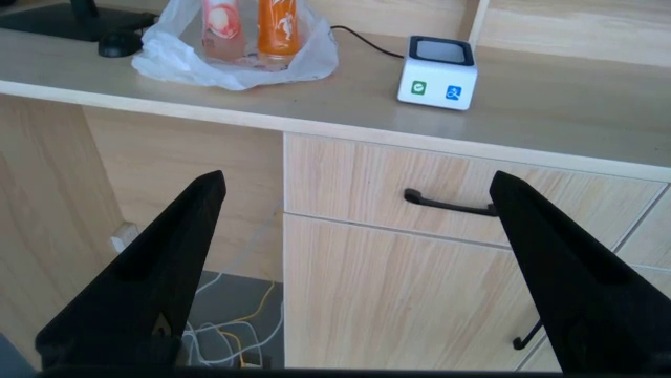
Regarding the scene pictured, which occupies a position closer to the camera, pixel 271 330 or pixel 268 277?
pixel 271 330

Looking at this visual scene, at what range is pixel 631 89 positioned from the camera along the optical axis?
0.63m

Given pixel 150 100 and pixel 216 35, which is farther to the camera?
pixel 216 35

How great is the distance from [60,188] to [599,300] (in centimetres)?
127.9

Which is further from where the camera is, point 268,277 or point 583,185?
point 268,277

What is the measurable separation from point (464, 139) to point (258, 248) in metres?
1.03

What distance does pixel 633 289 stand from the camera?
7.9cm

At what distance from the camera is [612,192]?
1.398ft

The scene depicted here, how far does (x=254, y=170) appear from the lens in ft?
3.57

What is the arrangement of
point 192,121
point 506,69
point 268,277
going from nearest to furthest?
point 506,69 < point 192,121 < point 268,277

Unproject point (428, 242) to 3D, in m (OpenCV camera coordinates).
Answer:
(0.134, 0.064, 0.514)

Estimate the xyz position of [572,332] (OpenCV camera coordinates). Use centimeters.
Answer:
(5.9, 3.3, 8.7)

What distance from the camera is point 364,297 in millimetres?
612

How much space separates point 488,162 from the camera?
426 millimetres

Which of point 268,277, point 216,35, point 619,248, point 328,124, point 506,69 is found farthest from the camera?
point 268,277

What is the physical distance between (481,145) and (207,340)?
1152 millimetres

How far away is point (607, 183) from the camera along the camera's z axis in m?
0.42

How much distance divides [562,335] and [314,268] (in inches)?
20.05

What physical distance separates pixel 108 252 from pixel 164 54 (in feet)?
3.56

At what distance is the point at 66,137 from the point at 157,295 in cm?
120.1

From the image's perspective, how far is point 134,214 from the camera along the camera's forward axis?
1.29 m

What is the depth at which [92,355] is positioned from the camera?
0.06m

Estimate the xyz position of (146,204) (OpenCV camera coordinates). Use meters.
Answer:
(-0.694, 0.019, 1.251)
